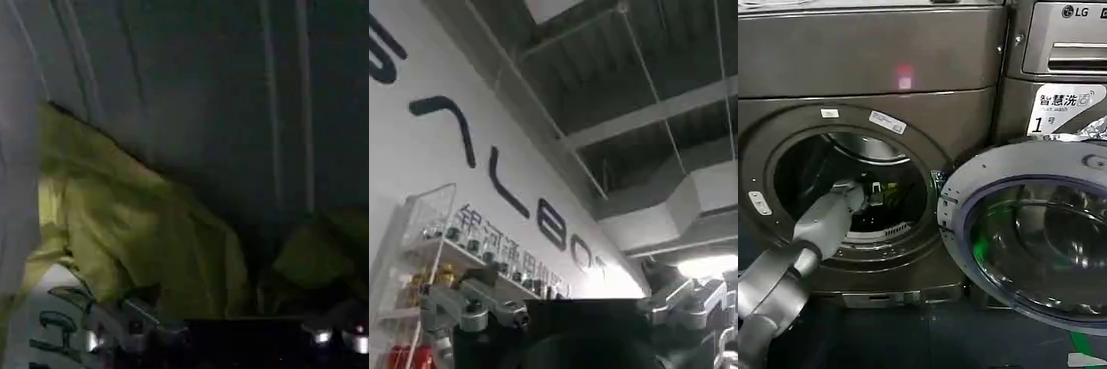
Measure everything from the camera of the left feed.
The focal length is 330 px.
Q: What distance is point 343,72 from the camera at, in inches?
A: 6.8 inches
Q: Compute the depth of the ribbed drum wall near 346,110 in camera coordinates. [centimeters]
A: 17.9 centimeters
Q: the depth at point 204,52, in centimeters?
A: 19.8 centimeters
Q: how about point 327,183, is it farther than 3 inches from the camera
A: yes
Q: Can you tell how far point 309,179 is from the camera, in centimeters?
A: 19.8 centimeters
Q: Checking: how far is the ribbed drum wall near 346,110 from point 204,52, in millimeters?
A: 90 millimeters
